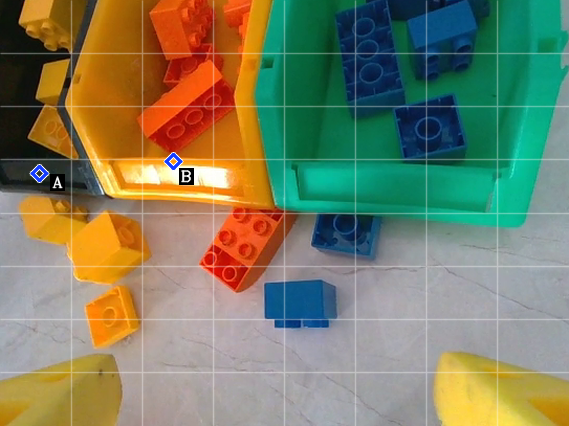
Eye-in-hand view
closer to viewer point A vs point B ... point B
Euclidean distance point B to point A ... 12.6 cm
